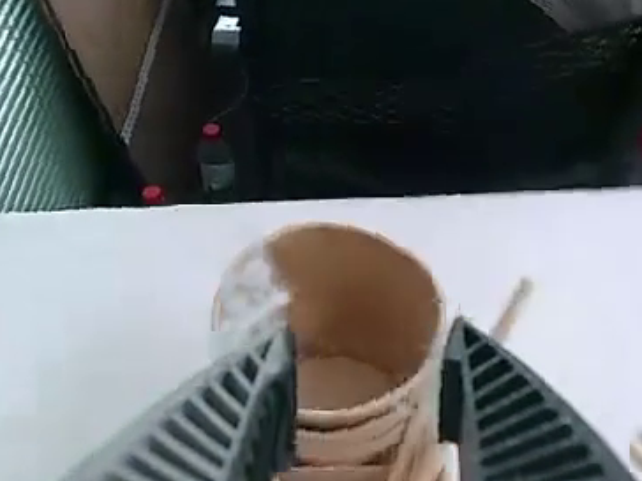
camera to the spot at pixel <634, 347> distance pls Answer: 43.9 cm
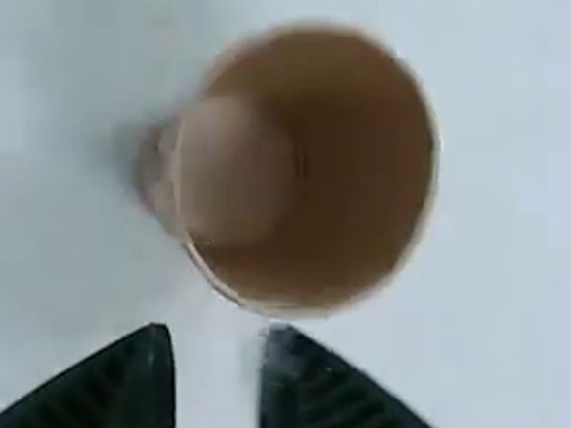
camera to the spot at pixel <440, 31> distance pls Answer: 33.0 cm
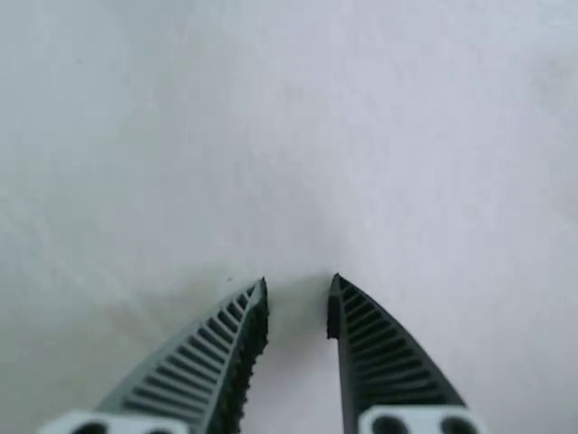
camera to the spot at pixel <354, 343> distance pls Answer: 10.0 cm
